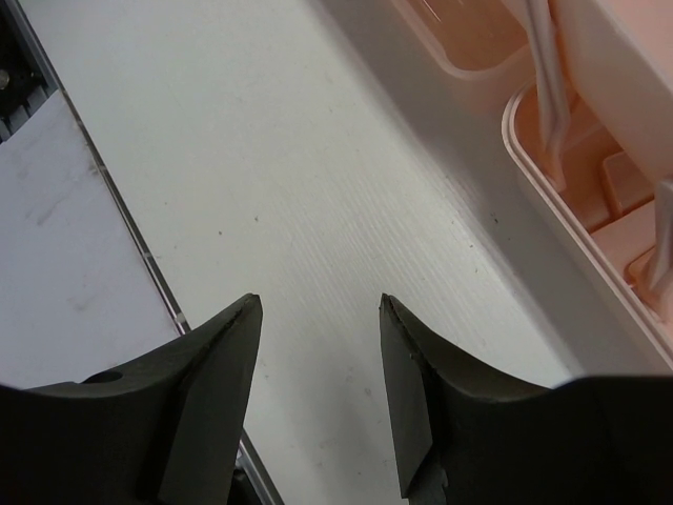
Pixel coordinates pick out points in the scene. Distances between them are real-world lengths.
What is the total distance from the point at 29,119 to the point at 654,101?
0.496 metres

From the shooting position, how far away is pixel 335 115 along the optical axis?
310 mm

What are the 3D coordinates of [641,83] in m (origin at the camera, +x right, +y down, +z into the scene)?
(0.090, -0.052, 0.120)

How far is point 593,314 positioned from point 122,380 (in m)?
0.272

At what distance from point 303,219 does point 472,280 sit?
13.1cm

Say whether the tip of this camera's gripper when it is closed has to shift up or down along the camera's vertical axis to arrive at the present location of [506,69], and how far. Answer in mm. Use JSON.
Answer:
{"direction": "up", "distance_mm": 99}

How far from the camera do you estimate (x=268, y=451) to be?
32.3cm

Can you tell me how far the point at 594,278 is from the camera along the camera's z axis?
23.4 cm

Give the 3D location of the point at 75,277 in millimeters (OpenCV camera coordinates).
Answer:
(-245, 17, 382)

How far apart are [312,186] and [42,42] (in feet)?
1.068

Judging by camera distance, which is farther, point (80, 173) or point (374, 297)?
point (80, 173)

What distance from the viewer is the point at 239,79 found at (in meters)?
0.335

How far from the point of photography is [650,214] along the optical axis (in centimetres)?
23.3

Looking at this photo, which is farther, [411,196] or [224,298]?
[224,298]

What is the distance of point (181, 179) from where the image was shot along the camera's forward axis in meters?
0.350

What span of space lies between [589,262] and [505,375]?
126 millimetres

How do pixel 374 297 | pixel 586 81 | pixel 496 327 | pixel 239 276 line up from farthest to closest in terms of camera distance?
pixel 239 276, pixel 374 297, pixel 496 327, pixel 586 81

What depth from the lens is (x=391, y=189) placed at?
11.66 inches

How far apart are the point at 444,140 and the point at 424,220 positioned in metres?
0.057

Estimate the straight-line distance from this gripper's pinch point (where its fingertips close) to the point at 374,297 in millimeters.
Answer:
154

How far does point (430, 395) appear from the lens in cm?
7.4

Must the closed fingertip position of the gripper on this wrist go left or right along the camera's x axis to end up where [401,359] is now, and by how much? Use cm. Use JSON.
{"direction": "right", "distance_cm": 2.3}

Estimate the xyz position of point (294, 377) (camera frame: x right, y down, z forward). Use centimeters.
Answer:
(-3.2, 9.1, 31.7)

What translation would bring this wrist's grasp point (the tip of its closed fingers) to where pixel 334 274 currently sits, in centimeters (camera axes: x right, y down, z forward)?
(0.5, -0.5, 15.9)

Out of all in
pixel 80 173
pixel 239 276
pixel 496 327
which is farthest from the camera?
pixel 80 173

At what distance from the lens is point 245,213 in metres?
0.332

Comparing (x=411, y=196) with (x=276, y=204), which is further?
(x=276, y=204)
